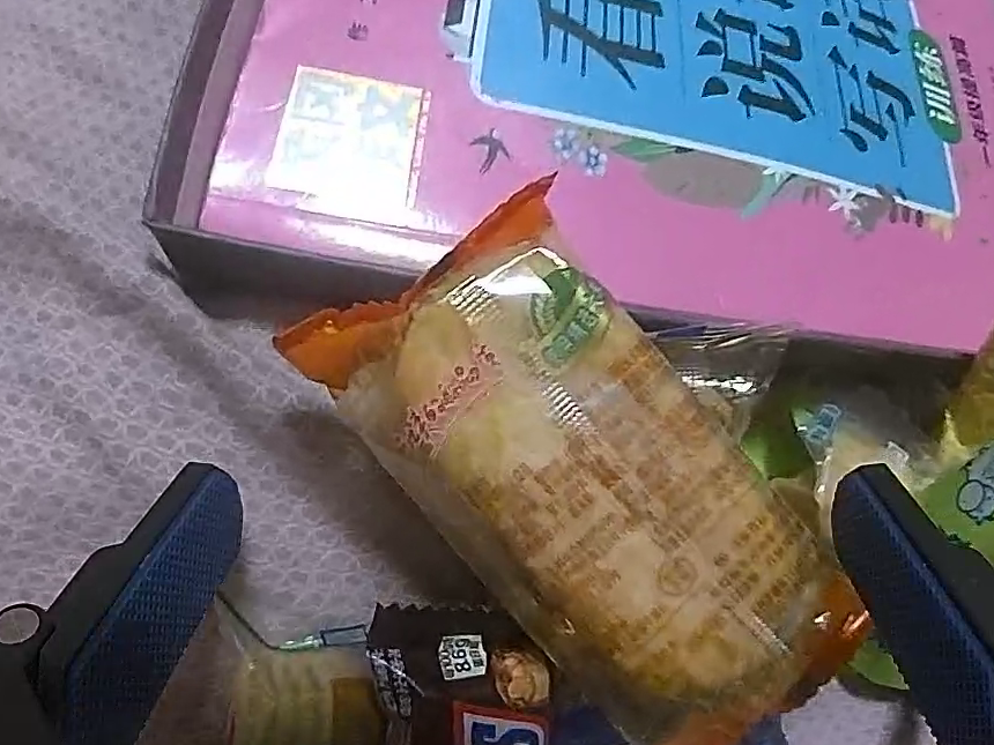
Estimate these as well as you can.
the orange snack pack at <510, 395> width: 0.043 m.
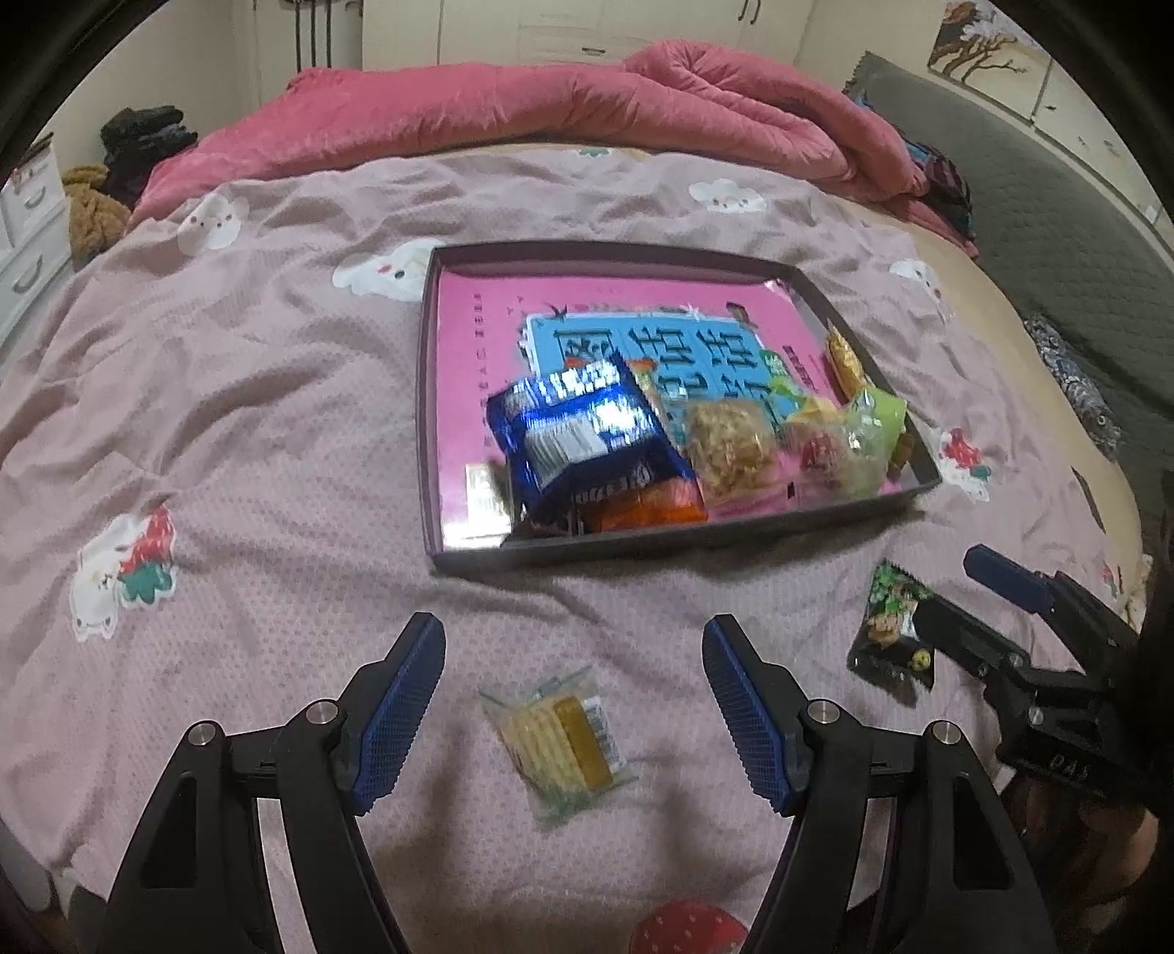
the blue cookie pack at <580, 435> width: 0.065 m.
